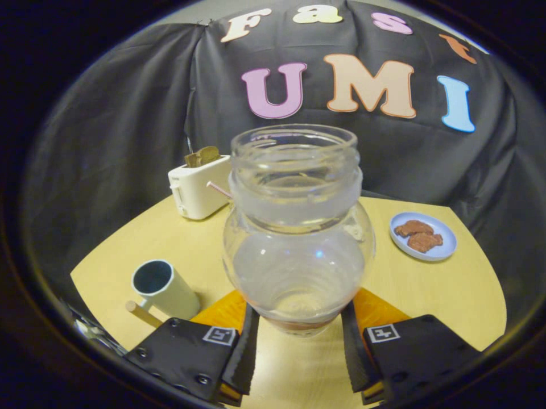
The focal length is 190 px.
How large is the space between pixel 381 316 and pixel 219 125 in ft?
3.180

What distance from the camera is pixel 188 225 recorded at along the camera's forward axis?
52.2 cm

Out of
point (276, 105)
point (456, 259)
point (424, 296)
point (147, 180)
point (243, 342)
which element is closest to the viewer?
point (243, 342)

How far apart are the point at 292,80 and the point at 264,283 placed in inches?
30.79

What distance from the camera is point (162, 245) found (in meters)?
0.446

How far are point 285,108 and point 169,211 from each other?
0.630m

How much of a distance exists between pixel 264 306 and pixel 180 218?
57.7 centimetres

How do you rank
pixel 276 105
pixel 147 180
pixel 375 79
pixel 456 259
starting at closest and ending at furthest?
pixel 456 259 → pixel 375 79 → pixel 276 105 → pixel 147 180

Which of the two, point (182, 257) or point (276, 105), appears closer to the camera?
point (182, 257)

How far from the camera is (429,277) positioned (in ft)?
0.802

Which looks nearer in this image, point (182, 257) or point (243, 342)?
point (243, 342)

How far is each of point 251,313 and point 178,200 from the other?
541 mm

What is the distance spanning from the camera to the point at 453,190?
19.19 inches

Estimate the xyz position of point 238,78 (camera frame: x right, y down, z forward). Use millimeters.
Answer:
(-186, -652, 649)

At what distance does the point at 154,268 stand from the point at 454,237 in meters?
0.653

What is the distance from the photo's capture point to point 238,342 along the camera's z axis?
6.3 cm

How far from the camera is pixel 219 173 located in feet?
1.827

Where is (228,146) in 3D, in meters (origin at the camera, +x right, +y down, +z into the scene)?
(-0.223, -0.321, 0.859)

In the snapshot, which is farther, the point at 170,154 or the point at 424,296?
the point at 170,154

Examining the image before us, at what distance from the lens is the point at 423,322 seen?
0.157 ft

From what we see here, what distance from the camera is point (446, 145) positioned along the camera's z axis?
434 mm

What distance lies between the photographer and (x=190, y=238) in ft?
1.528

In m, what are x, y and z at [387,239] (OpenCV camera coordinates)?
(0.260, 0.092, 0.364)
